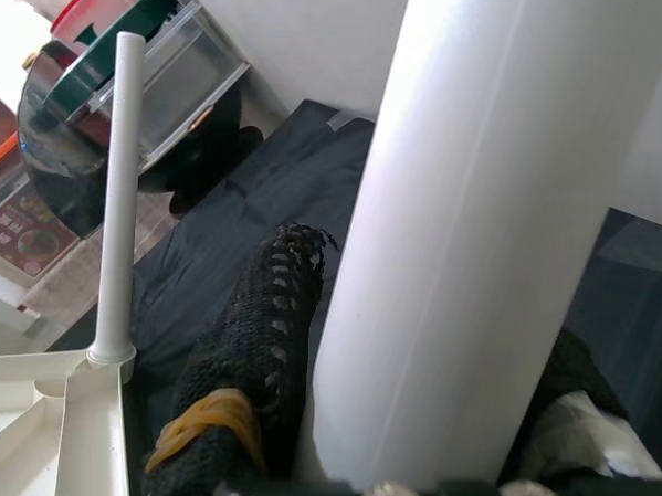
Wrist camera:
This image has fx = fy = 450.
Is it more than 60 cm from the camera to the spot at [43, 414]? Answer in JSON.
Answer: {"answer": false}
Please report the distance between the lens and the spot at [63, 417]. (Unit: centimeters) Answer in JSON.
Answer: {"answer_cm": 45.5}
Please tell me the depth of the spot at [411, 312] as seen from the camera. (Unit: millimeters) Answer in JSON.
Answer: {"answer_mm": 66}
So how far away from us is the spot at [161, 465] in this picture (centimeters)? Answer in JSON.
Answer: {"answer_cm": 6.9}
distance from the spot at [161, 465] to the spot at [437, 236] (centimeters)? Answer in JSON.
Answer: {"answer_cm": 5.5}
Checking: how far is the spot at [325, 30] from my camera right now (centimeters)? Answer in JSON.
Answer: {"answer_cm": 57.3}
